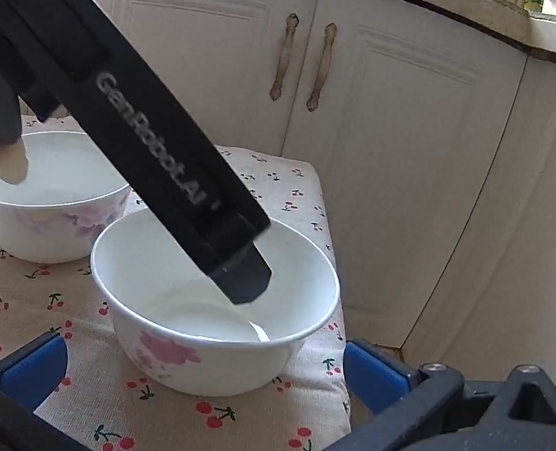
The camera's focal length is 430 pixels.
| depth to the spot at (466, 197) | 74 centimeters |
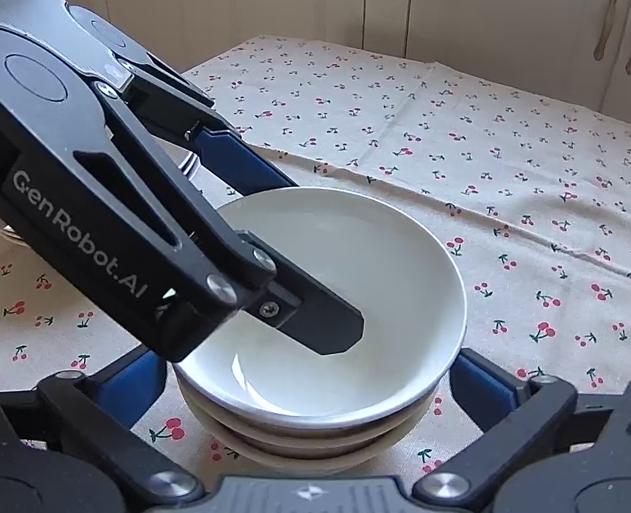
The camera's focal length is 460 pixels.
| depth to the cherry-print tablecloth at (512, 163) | 39 centimeters |
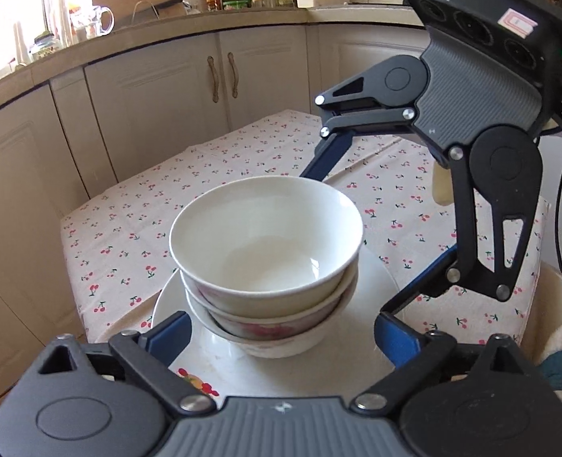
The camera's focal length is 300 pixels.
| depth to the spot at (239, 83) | 84 centimeters |
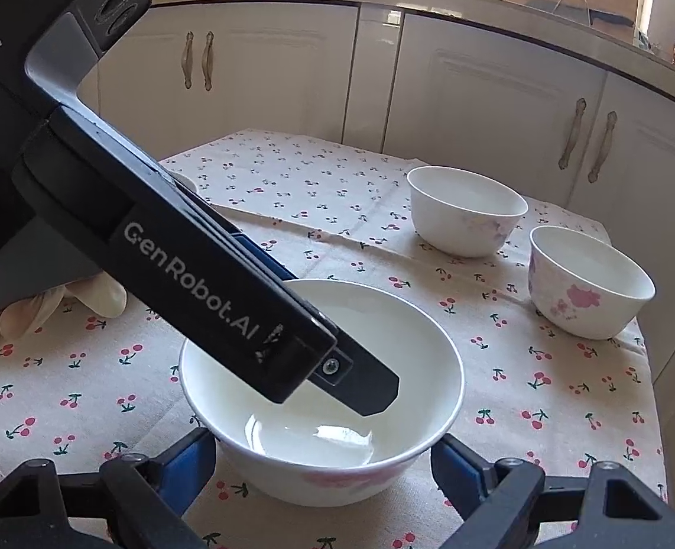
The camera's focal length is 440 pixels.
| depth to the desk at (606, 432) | 21 centimeters |
